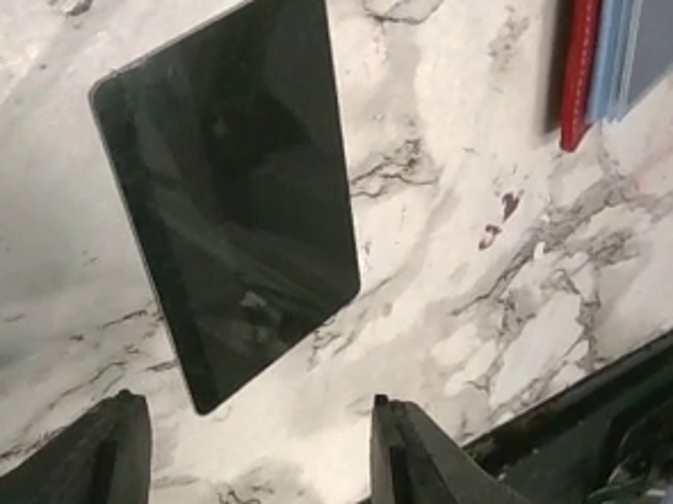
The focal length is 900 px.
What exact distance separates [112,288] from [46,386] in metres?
0.022

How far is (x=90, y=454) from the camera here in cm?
11.2

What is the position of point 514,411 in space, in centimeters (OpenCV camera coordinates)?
(6.6, 6.0, 33.4)

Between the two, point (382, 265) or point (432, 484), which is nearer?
point (432, 484)

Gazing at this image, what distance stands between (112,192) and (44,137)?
0.018 metres

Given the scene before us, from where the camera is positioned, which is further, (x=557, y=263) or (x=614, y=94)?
(x=557, y=263)

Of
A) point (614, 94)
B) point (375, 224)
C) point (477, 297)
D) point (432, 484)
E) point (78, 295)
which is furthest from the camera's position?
point (477, 297)

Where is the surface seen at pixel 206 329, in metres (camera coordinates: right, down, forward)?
(-0.028, 0.017, 0.190)

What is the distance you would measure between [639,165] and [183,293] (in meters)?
0.206

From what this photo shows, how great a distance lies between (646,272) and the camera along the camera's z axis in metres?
0.377

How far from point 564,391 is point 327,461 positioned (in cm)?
15.6

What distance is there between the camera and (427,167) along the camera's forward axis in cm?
22.7

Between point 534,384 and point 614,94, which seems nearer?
point 614,94

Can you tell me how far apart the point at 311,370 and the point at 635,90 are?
0.123m

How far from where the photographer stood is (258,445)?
22.2 cm

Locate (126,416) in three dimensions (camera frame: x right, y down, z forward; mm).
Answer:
(-32, 25, 133)

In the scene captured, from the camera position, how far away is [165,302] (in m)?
0.177

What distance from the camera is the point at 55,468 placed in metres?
0.104

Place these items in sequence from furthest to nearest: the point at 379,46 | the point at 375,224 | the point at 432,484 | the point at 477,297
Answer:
the point at 477,297, the point at 375,224, the point at 379,46, the point at 432,484

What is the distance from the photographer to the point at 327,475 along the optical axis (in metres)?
0.253

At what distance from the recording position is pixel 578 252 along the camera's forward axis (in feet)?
1.042

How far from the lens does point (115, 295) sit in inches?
6.61

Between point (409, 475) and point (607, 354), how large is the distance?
29.5cm
